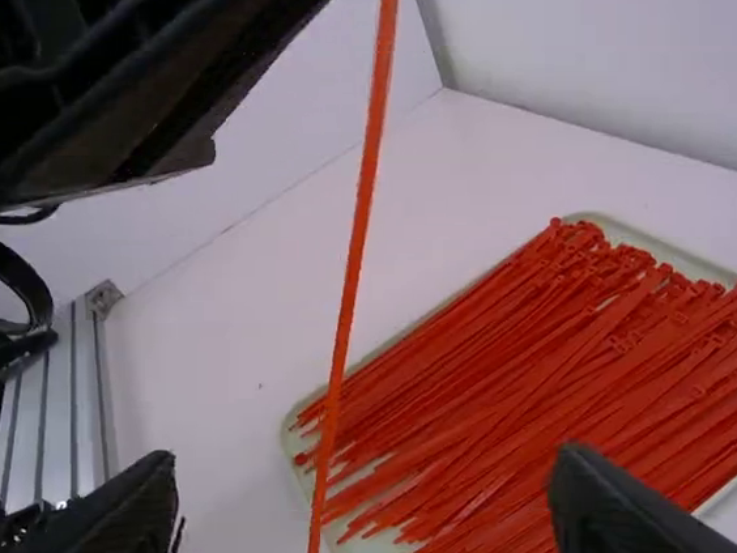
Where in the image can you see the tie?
(352, 281)

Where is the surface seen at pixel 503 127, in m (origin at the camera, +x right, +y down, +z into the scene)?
(0.186, -0.205, 0.709)

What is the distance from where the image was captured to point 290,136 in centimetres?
78.2

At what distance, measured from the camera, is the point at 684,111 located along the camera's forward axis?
53.5 centimetres

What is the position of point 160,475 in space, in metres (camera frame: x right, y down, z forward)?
(-0.035, 0.033, 0.085)

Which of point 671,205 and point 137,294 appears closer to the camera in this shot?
point 671,205

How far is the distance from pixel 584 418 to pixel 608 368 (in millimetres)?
47

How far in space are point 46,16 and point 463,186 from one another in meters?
0.593

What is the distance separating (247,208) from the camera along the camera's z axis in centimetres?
80.0

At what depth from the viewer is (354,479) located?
1.327 ft

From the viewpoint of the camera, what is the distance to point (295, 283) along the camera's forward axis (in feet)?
2.058

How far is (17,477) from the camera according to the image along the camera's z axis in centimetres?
50.5

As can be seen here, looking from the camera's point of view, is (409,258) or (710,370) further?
(409,258)

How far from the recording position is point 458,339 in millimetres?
461

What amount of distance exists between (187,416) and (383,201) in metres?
0.358

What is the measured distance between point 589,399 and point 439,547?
150 millimetres

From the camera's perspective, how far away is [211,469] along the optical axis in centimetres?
46.7

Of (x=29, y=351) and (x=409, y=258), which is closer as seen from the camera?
(x=409, y=258)
